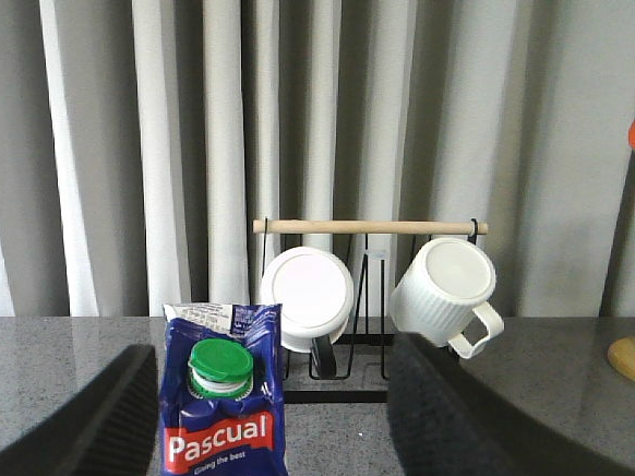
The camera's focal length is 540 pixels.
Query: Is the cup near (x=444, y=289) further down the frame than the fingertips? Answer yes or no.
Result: No.
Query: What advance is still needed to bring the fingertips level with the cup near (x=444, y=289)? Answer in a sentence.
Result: The gripper's remaining advance to be level with the cup near (x=444, y=289) is 34.5 cm.
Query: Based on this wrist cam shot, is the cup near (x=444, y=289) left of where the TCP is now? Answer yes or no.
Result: no
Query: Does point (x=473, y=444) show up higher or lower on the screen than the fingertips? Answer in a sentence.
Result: In the image, point (x=473, y=444) appears lower than the fingertips.
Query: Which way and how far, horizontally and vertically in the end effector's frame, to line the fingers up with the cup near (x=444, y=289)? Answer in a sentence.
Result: In the gripper's own frame, pointing the fingers straight at the cup near (x=444, y=289) calls for a shift of 15.0 cm right and 14.2 cm down.
